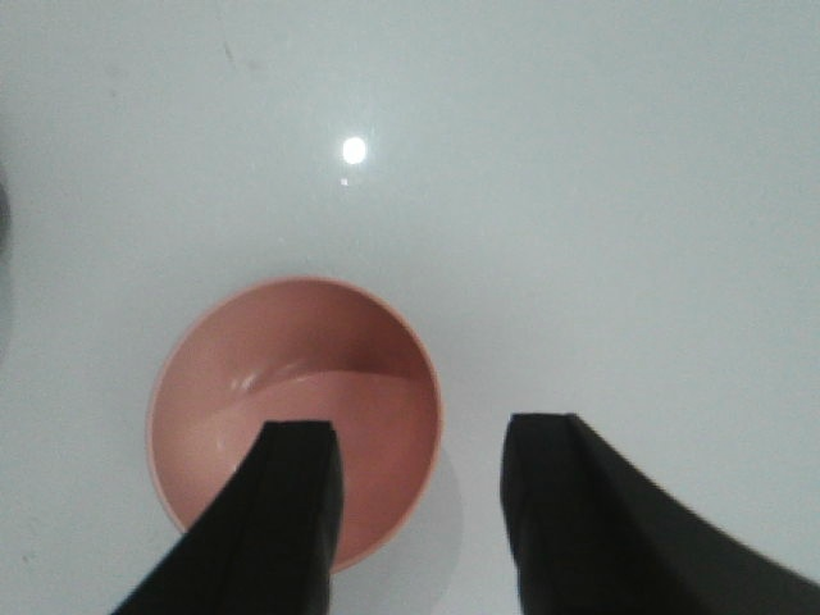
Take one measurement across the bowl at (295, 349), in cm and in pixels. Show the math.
True span ≈ 13.6 cm
Opposite edges: (159, 377), (436, 452)
Span in the image = √((436 − 159)² + (452 − 377)²) = 287 px
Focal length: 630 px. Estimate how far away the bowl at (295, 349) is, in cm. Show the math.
Distance = focal length × true span / span in the image = 630 × 13.6 / 287 = 29.9 cm
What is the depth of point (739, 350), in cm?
35.6
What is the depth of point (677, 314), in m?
0.364
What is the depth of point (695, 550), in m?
0.067
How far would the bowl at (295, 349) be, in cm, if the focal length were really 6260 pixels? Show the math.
Distance = focal length × true span / span in the image = 6260 × 13.6 / 287 = 296.6 cm
